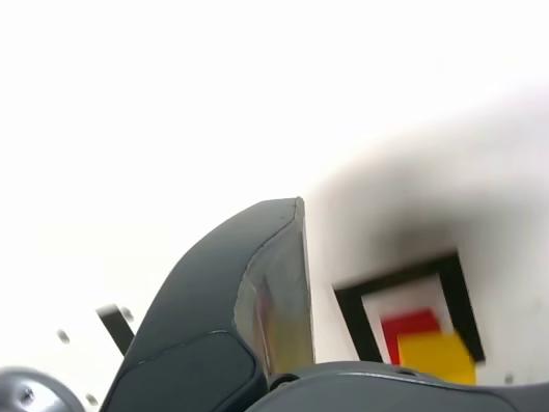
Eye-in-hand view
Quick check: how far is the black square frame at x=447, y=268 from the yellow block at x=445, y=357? About 6.7 centimeters
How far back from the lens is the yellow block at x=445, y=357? About 27.5 centimeters
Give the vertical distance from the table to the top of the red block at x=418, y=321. About 2.1 centimeters
